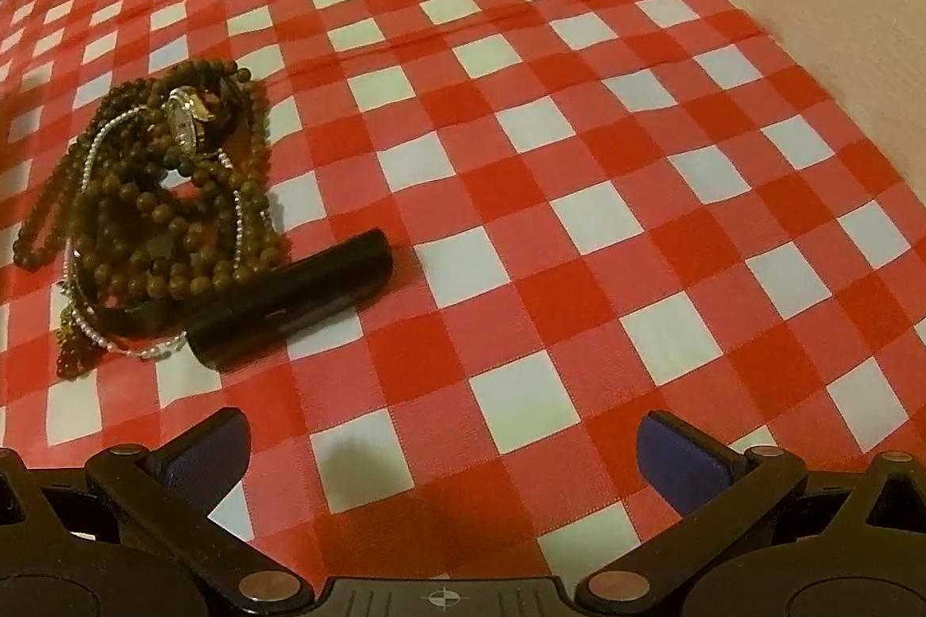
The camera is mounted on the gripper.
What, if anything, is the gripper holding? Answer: Nothing
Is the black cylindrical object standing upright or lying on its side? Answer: Lying on its side
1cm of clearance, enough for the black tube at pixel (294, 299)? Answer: No
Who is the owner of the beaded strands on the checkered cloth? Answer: The photo does not show who owns the beaded strands, so I cannot tell.
